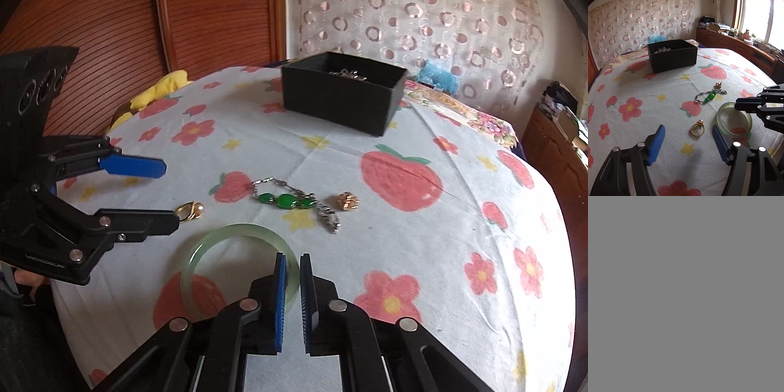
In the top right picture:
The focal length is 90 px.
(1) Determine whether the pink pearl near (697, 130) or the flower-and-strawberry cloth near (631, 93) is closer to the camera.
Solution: the pink pearl
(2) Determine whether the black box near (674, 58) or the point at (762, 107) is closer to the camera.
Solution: the point at (762, 107)
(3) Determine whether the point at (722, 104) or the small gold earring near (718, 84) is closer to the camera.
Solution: the point at (722, 104)
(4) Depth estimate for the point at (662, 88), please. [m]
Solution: about 0.193 metres
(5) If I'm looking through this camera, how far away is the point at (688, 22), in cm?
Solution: about 160.8 centimetres
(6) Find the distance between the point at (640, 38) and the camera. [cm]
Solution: about 148.4 centimetres
